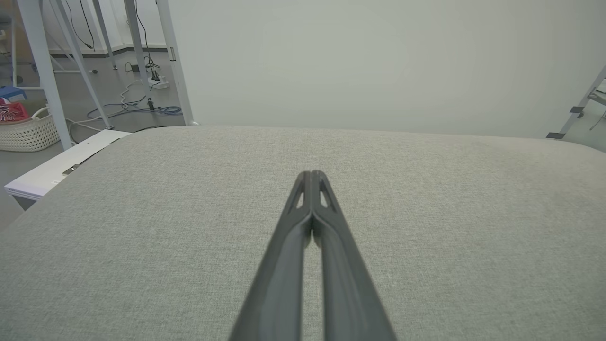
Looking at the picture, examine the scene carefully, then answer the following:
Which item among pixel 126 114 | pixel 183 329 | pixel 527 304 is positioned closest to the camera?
pixel 183 329

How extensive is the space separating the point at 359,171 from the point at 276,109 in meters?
0.431

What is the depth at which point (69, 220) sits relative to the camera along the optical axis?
0.829 ft

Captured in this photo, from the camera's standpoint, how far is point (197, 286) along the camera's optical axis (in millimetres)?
199

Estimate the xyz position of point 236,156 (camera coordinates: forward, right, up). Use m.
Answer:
(0.357, -0.103, 0.009)

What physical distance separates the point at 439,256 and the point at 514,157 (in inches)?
12.35

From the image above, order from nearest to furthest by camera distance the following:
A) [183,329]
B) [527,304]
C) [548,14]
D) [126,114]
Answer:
[183,329], [527,304], [548,14], [126,114]

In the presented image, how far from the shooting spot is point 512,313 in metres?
0.189

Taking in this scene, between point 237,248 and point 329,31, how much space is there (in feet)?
1.809

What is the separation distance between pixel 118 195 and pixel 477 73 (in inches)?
32.93

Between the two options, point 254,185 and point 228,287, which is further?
point 254,185

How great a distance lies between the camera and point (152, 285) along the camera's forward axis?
0.197 meters

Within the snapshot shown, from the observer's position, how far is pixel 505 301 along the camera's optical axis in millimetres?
197

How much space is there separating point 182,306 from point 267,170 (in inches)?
7.33

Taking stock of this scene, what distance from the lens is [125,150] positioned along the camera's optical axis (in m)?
0.381

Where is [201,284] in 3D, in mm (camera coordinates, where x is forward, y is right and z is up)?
(199, -88, -108)

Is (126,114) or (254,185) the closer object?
(254,185)

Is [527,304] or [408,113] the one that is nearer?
[527,304]

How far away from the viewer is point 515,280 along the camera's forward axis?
0.212 metres

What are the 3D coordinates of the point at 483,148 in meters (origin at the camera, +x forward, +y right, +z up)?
(0.424, 0.339, 0.025)

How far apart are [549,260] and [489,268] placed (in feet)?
0.252

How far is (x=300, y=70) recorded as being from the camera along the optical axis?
24.71 inches

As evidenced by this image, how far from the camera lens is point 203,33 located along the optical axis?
58.0 cm
